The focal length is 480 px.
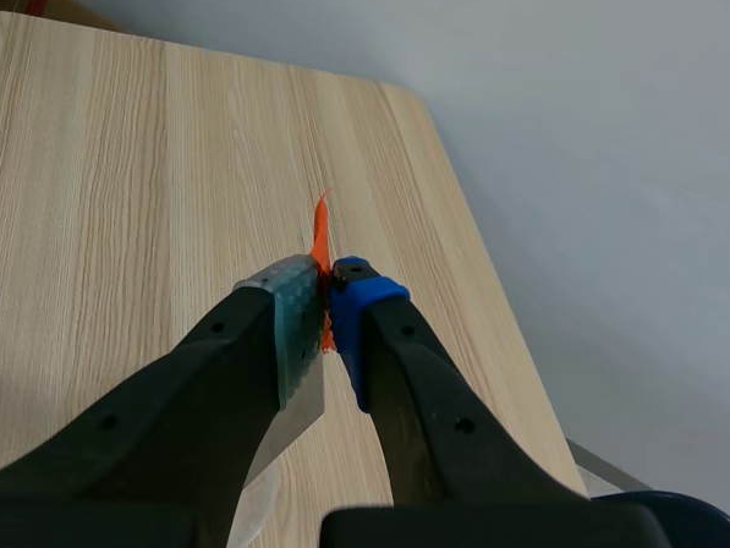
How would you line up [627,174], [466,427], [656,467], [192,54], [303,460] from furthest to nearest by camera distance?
[656,467] → [627,174] → [192,54] → [303,460] → [466,427]

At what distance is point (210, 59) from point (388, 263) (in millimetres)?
373

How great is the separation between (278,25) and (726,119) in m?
0.69

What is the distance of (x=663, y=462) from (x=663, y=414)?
219mm

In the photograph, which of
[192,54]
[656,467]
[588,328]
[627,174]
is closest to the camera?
[192,54]

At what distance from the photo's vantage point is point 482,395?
510 millimetres

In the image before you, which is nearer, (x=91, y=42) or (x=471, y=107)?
(x=91, y=42)

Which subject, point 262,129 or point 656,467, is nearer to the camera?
point 262,129

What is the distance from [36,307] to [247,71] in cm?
41.4

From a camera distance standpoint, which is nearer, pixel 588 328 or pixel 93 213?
pixel 93 213

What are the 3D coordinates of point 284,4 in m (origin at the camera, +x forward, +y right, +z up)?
(0.759, -0.130, 0.435)

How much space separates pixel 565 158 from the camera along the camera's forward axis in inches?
29.93

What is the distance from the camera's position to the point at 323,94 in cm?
68.8

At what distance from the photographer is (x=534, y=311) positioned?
1.02 meters

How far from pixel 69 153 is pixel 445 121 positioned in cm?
55.2

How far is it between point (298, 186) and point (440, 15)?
349 mm

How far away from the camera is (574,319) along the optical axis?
3.255 feet

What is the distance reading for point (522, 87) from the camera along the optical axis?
71.1cm

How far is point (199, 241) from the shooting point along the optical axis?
1.602 ft

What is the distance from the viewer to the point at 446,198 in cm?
66.3

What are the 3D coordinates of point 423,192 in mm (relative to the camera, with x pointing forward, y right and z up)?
(651, 80, 111)

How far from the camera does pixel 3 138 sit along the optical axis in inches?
18.45

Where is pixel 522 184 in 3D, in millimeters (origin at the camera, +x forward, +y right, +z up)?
(821, 273, 156)
